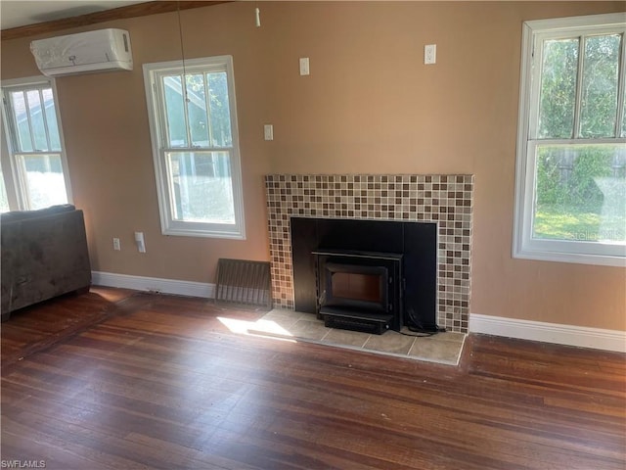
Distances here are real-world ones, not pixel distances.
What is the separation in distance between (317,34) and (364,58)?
40 centimetres

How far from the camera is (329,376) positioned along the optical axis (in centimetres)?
262

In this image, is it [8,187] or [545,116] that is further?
[8,187]

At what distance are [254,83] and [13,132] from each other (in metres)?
2.99

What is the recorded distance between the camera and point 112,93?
3996 mm

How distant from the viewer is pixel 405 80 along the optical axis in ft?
9.73

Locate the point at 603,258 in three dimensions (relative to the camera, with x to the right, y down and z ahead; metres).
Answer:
(1.80, 0.15, 2.71)

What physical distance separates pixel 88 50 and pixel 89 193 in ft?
4.44

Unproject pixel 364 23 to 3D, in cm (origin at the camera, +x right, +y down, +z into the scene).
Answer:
(35, -145, 300)

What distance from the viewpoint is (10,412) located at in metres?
2.38

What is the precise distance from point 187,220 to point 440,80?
2.48 m

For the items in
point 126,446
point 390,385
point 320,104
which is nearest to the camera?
point 126,446

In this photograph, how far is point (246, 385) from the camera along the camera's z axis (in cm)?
255

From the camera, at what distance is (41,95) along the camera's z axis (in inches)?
173

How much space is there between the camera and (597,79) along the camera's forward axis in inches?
102

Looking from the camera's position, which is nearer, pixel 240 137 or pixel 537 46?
pixel 537 46

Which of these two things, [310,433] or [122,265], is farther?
[122,265]

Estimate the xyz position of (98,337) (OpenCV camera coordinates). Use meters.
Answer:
(-1.61, 0.77, 3.29)

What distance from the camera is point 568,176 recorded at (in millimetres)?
2748

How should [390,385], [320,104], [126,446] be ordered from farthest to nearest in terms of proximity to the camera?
[320,104]
[390,385]
[126,446]

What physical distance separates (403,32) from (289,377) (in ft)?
7.68

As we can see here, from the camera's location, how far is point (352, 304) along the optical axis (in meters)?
3.24

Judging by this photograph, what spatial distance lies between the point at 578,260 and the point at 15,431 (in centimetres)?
334
